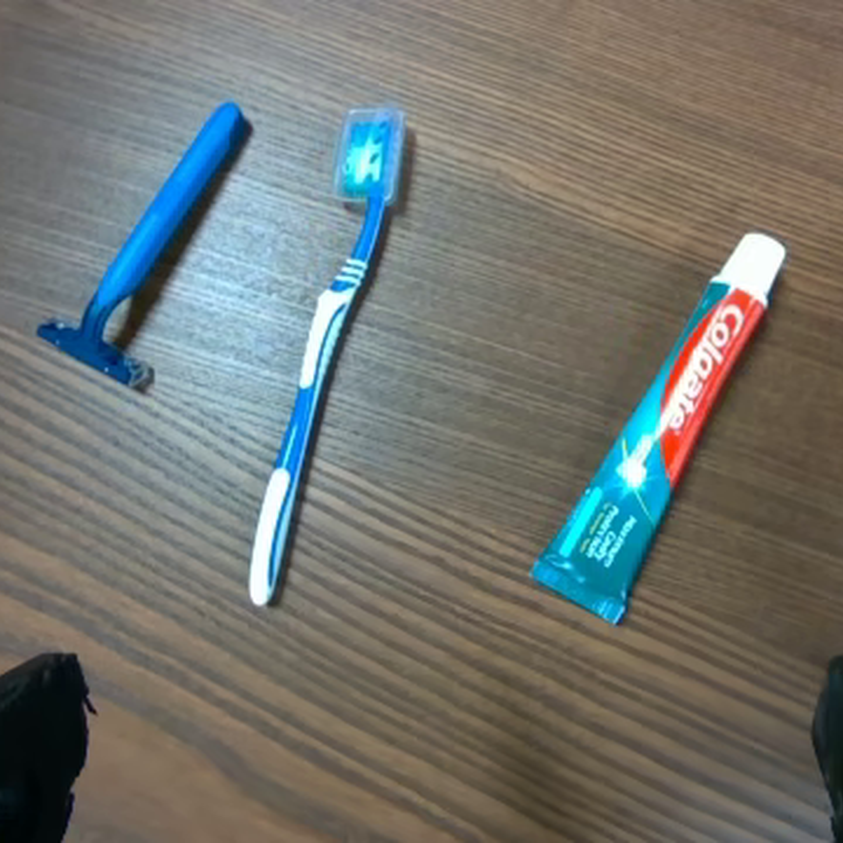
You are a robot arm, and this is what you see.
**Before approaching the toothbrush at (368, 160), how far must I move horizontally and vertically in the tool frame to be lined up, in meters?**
0.03 meters to the left, then 0.04 meters up

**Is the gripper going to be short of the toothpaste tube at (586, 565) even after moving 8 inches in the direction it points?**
no

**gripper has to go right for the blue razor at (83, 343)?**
no

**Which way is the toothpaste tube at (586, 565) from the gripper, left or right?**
right

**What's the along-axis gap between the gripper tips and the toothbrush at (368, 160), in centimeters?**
approximately 22 centimeters

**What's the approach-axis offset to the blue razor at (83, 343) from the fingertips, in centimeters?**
approximately 19 centimeters

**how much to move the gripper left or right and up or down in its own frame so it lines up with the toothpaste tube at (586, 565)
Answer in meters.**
0.05 meters to the right, then 0.09 meters down

